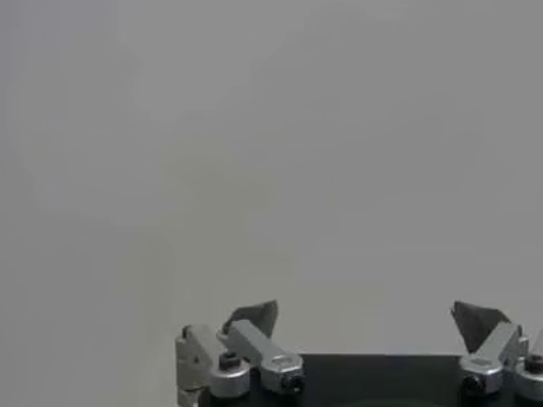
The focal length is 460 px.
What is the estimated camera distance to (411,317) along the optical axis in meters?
0.43

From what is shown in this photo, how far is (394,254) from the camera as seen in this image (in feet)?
1.39

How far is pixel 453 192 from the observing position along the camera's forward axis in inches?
16.23

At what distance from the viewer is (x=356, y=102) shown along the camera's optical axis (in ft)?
1.35

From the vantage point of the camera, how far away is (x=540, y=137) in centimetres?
39.7

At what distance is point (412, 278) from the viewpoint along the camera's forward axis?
1.392ft

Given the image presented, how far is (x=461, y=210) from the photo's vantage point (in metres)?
0.41

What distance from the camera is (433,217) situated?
417mm

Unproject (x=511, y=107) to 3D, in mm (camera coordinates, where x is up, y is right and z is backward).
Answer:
(89, 220, -396)

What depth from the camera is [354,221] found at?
0.42 meters

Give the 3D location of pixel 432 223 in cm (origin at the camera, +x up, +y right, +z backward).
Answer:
(-1.9, 15.1, -41.7)
